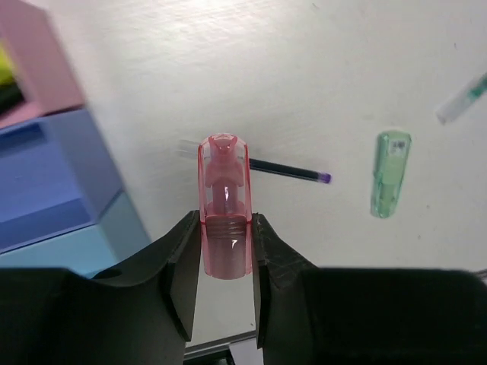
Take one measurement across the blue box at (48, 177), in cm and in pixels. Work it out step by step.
Actual size ≈ 7.5 cm
Opposite edges: (31, 120), (65, 232)
Size in the image = √((65 - 31)² + (232 - 120)²) = 117 px
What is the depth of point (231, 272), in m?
0.158
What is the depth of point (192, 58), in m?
0.236
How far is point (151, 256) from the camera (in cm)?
8.9
